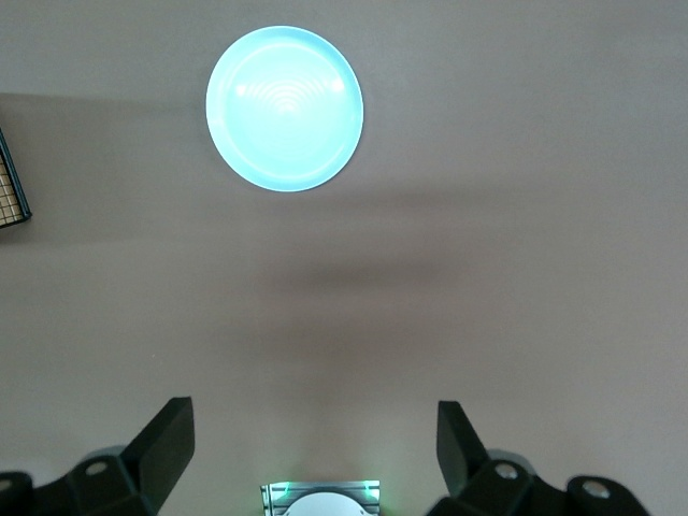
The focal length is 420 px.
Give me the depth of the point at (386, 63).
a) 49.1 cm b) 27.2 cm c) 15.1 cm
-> a
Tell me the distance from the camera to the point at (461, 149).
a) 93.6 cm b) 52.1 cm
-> b
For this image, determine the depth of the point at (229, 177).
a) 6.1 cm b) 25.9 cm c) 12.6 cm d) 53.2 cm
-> d
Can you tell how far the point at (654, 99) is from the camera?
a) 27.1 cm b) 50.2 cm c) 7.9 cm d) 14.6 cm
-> b
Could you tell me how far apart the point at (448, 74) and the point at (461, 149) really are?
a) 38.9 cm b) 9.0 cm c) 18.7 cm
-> b
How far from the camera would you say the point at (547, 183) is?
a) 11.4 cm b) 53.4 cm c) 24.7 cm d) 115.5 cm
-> b
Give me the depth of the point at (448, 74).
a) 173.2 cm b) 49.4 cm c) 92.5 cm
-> b
